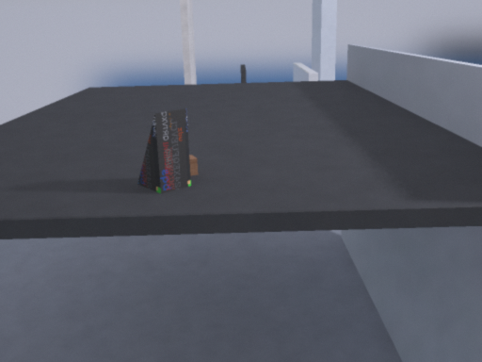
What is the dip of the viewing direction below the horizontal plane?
roughly 17 deg

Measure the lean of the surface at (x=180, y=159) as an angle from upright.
roughly 0 deg

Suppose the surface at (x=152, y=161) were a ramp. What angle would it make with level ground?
roughly 90 deg

